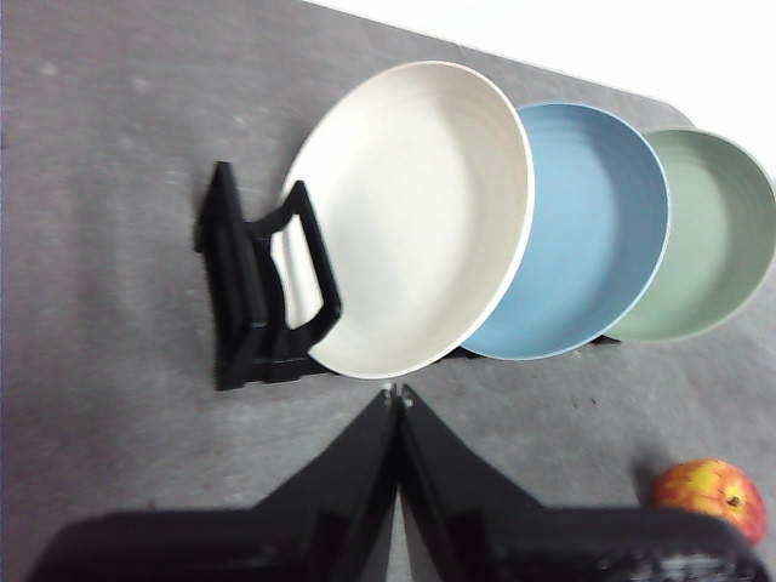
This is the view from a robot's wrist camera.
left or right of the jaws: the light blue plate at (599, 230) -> Right.
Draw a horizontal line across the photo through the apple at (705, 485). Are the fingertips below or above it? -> The fingertips appear above the apple at (705, 485) in the photo.
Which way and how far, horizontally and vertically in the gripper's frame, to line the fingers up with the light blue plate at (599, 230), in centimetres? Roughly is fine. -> Move 15 cm right and 3 cm down.
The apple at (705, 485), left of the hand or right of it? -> Right, no doubt.
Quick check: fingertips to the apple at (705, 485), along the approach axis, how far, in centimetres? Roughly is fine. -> That'd be 22 cm.
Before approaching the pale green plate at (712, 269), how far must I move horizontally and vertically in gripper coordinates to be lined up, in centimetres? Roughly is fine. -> Move 27 cm right and 8 cm down.
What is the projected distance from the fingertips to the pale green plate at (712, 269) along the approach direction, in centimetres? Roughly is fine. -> 34 cm forward.
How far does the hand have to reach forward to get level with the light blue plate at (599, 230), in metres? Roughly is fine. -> That'd be 0.27 m.
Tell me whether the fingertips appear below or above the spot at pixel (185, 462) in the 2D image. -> The fingertips appear above the spot at pixel (185, 462) in the 2D image.
